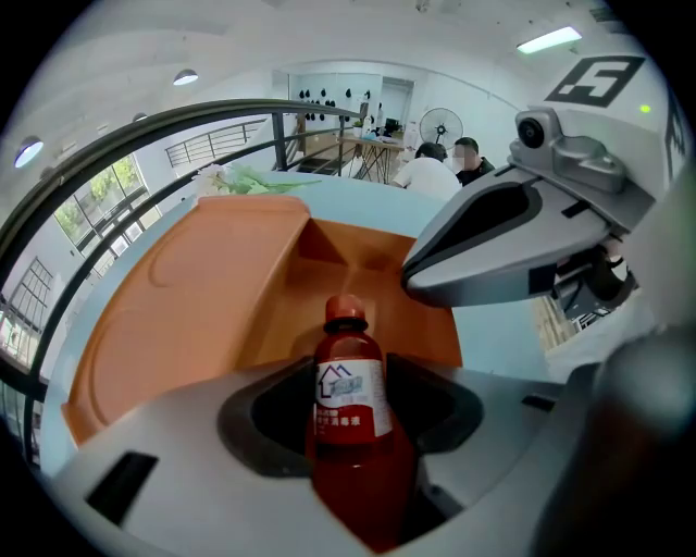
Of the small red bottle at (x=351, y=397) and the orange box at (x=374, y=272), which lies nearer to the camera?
That would be the small red bottle.
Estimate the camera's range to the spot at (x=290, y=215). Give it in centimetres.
Roughly 13.9 cm.
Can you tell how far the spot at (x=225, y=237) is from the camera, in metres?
The depth is 0.115 m.
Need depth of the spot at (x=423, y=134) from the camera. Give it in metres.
Maybe 2.351 m.
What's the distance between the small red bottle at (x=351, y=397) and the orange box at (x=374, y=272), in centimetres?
Looks like 13.5 cm.
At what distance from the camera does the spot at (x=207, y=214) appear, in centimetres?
Estimated at 13.3 cm.
